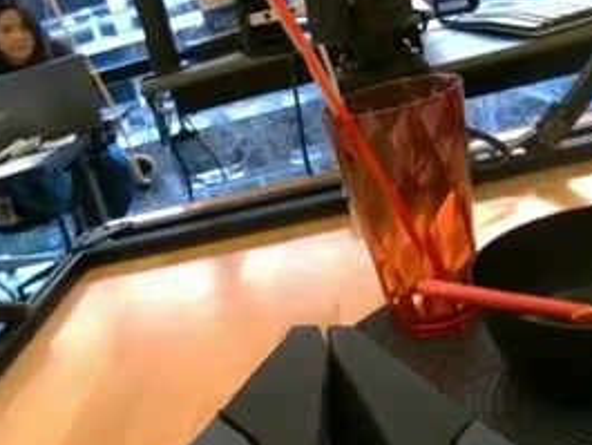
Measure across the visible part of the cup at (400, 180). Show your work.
Real size ≈ 16.8 cm
Endpoints: (393, 82), (412, 332)
Apparent size = sqrt((412 - 393)^2 + (332 - 82)^2) = 251 px
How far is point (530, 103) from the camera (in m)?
0.981
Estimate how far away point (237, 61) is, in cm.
106.7
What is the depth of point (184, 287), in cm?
68.1
